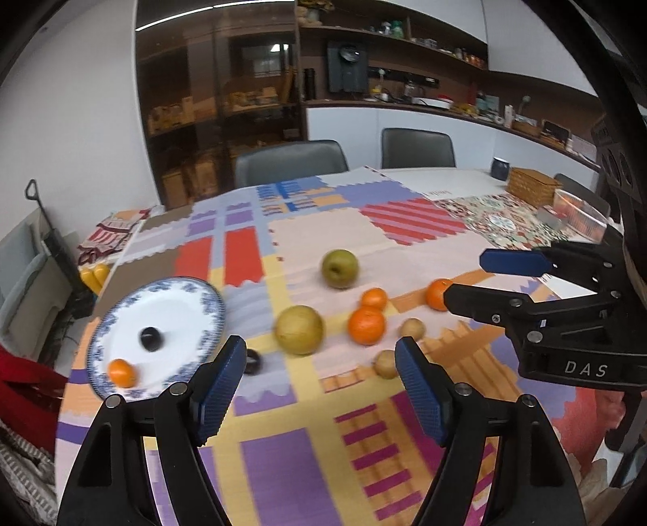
What distance separates point (329, 428) from the camera, in millimeters? No need to be exact. Spell it out.
one hundred eighty-three millimetres
What distance separates point (426, 206) from the camera, in millimeters? No need to be exact. Spell it out.
five hundred twenty-one millimetres
What distance separates point (341, 169) from the camera, in millimeters? No need to be exact. Spell it out.
seven hundred eighty-seven millimetres
What distance separates point (478, 115) from the camera, in millimeters? No need to be exact. Spell it out.
one thousand four hundred ninety-seven millimetres
What distance separates point (117, 177) from the camera, in millimeters? No need to be exact. Spell it out.
one thousand one hundred twenty-eight millimetres
What distance separates point (424, 177) from the camera, in millimeters? No need to be exact. Spell it out.
seven hundred seventeen millimetres
How much distance separates the camera from point (199, 89), in millimeters? No need to be exact. Spell it out.
nine hundred fourteen millimetres
What is the true 3D distance from point (426, 206) to point (329, 428), in millimeters? No need to be exact. Spell it out.
five hundred two millimetres
